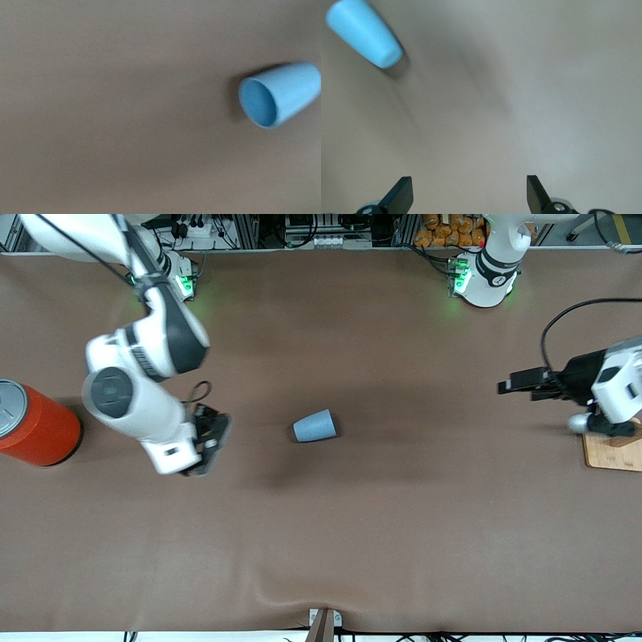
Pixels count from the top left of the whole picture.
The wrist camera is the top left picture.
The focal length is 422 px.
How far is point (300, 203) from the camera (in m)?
0.799
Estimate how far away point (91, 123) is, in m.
0.538
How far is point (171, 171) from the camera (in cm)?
62.6
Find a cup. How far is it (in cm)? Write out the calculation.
Position in the image: (281, 93)
Edges: (268, 69), (295, 114)
Apparent size = √((295 - 268)² + (114 - 69)²) = 52 px
True size ≈ 7.7 cm
Distance from the camera = focal length · true size / apparent size = 422 · 7.7 / 52 = 62.5 cm
